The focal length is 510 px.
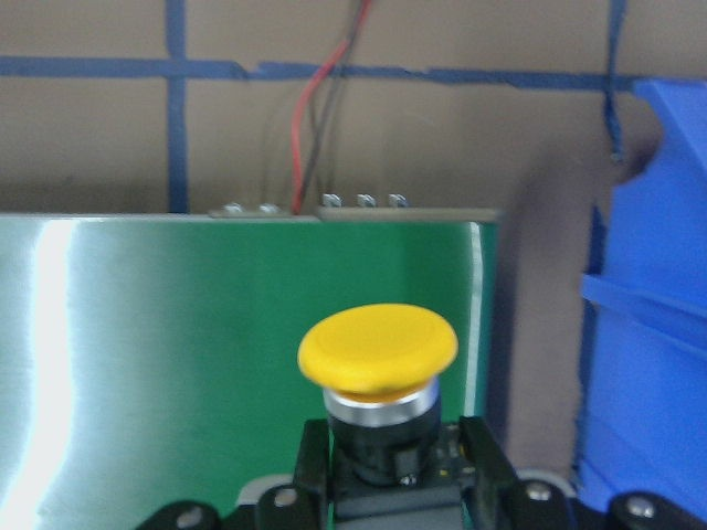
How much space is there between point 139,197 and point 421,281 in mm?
160

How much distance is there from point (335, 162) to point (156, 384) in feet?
0.472

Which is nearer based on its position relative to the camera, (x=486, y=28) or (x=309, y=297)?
(x=309, y=297)

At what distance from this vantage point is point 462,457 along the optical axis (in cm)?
13.8

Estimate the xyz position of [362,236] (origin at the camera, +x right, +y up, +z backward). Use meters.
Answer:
(0.001, 0.011, -0.218)

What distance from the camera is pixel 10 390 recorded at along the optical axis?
0.709 ft

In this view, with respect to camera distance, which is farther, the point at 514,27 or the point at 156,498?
the point at 514,27

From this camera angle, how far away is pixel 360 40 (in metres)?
0.271

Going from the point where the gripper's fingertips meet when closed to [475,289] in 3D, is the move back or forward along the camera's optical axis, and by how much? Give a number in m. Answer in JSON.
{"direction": "forward", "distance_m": 0.068}

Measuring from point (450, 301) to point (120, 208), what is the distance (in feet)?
0.594

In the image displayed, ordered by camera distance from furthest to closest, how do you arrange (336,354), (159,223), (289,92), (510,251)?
1. (510,251)
2. (289,92)
3. (159,223)
4. (336,354)

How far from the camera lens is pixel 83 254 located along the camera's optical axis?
21.0cm

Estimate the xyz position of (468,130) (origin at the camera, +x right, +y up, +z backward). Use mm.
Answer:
(61, 73, -284)

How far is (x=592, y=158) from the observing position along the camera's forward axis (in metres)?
0.293

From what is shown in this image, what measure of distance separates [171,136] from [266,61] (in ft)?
0.210

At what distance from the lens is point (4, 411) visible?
0.713 ft

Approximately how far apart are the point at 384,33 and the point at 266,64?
65 mm

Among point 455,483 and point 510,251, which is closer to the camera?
point 455,483

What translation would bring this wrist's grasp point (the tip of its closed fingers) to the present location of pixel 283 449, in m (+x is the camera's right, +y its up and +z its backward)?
(-0.046, -0.025, -0.072)

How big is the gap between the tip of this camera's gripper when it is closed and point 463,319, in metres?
0.086

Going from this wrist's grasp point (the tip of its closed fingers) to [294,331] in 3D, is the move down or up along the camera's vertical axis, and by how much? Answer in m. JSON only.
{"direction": "up", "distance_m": 0.029}

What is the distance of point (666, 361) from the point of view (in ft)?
0.794

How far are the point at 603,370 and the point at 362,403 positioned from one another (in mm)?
228

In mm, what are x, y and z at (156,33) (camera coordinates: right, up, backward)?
(-105, 117, -261)

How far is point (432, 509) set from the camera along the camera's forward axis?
0.131 m

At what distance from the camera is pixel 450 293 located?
8.91 inches

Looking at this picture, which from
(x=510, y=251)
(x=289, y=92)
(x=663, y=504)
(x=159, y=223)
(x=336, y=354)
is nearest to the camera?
(x=663, y=504)
